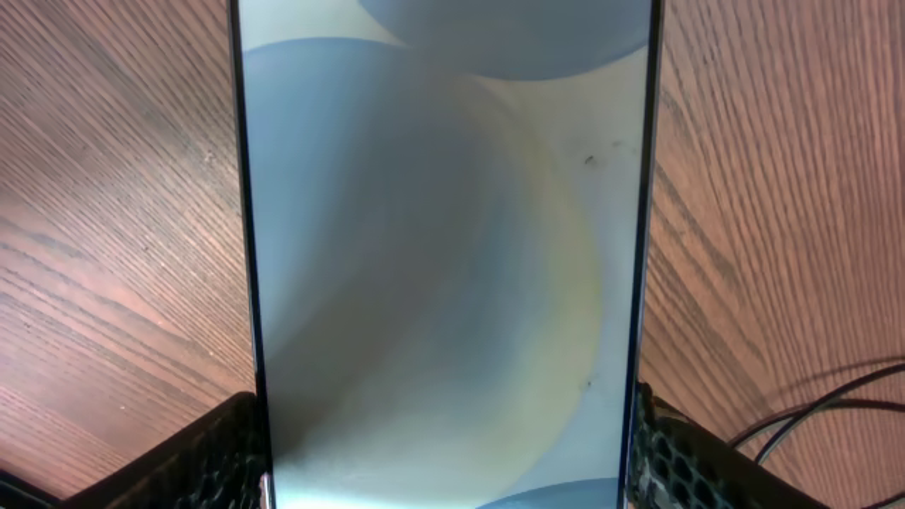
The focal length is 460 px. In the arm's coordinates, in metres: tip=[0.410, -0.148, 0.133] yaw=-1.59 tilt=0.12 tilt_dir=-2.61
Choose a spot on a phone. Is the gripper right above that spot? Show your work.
Phone: pixel (444, 118)
Where the gripper would land: (449, 418)
Offset right in the image ≈ 0.000 m
Offset up in the image ≈ 0.059 m
Image right, in the arm's axes = (cos(yaw), sin(yaw)) = (cos(-1.59), sin(-1.59)) = (-0.019, -1.000)
Image up, in the arm's axes = (-sin(yaw), cos(yaw)) = (1.000, -0.019)
Move = offset right × image right + offset up × image up = 0.000 × (-0.019, -1.000) + 0.059 × (1.000, -0.019) = (0.059, -0.001) m
New position = tip + move = (0.410, -0.148) + (0.059, -0.001) = (0.469, -0.149) m
Length of the move = √(0.059² + (-0.001)²) = 0.059 m
Lined up (within 0.02 m)? 0.059 ≥ 0.02, so no
